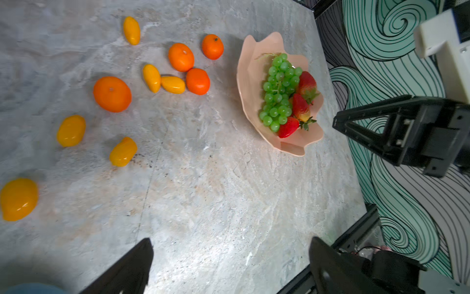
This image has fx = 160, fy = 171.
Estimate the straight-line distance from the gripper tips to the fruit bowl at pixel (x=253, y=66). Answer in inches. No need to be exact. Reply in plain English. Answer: Roughly 14 inches.
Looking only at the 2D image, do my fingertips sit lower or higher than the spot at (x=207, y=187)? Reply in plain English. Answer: In the 2D image, the fingertips appear lower than the spot at (x=207, y=187).
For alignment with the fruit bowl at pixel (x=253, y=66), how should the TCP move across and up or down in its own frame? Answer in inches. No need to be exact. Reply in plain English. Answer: Move the gripper 2 inches to the right and 3 inches up.
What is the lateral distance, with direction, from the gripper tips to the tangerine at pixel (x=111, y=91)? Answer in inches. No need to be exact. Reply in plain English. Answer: Estimate: 6 inches to the left.
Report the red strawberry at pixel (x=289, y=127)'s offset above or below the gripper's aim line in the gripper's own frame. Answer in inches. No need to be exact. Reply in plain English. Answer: It's 1 inch down.
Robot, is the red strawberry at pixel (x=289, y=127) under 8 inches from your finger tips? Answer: Nope.
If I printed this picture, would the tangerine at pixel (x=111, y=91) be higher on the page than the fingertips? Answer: Yep.
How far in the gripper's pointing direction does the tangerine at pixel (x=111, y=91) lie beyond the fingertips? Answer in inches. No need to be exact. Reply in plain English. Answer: Approx. 6 inches.
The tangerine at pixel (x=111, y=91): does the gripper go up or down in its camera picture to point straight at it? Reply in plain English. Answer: Up, as the camera sees it.
